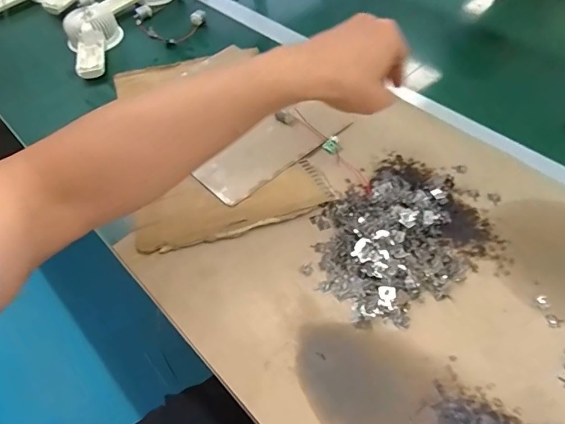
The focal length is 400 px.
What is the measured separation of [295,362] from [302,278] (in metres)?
0.083

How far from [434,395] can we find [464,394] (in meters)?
0.023

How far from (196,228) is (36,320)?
401 millimetres

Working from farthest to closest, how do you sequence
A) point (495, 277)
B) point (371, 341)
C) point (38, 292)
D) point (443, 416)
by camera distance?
point (38, 292)
point (495, 277)
point (371, 341)
point (443, 416)

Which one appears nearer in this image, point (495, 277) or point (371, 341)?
point (371, 341)

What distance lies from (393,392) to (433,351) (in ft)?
0.171

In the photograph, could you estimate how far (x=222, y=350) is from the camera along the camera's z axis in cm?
35.4

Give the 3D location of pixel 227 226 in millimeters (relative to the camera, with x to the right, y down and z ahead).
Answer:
(-59, 16, 421)

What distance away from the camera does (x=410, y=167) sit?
1.573 feet

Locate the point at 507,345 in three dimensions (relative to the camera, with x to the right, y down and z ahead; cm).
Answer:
(19.5, 11.7, 35.1)

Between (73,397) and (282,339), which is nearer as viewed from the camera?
(282,339)

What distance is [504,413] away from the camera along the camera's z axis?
0.316 m

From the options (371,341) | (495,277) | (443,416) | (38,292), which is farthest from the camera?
(38,292)

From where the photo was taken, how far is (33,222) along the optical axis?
308 millimetres

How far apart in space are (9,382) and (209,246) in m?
0.475

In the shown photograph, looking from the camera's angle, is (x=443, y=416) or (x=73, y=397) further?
(x=73, y=397)

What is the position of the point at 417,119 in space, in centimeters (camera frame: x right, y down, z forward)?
(16.8, -11.5, 51.6)

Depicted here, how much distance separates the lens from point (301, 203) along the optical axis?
0.439 metres

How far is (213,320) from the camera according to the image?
37.1 cm

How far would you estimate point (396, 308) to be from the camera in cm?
36.6

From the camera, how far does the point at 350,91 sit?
1.207 ft

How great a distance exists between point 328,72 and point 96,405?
66.6 cm

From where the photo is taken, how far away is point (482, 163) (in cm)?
47.9
